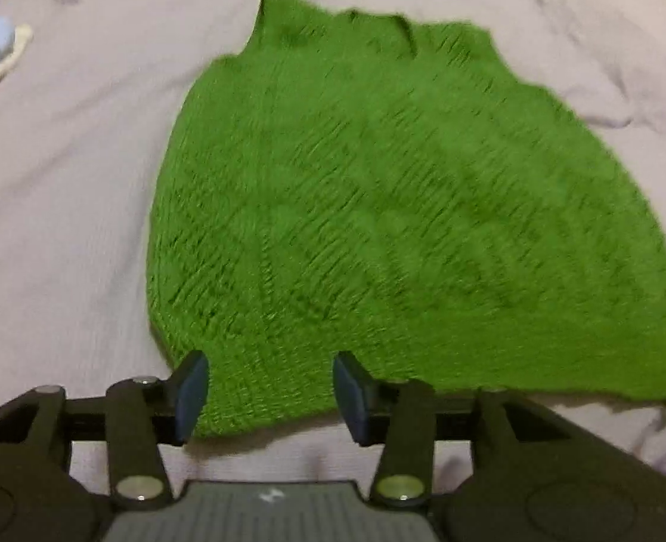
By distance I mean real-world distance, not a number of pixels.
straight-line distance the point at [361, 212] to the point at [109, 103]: 280 millimetres
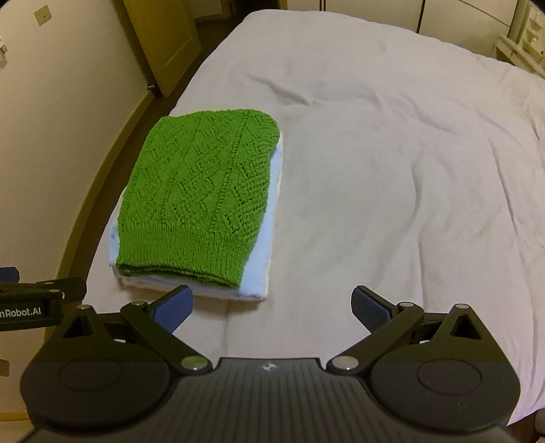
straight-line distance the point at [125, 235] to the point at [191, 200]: 95 millimetres
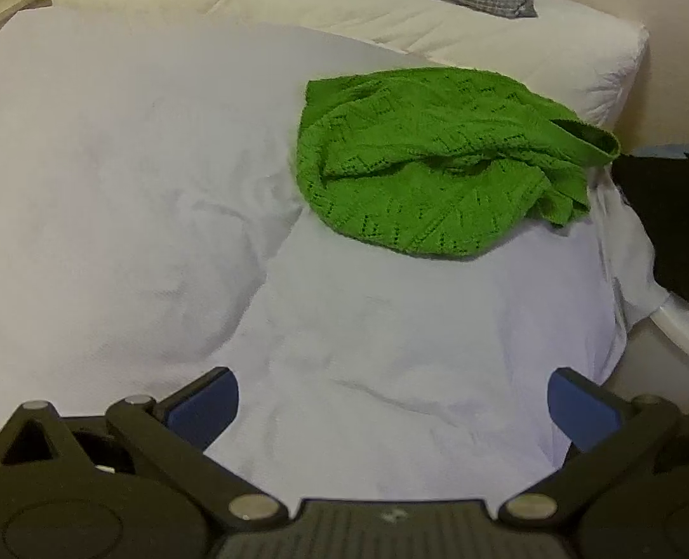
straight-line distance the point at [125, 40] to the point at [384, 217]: 701 millimetres
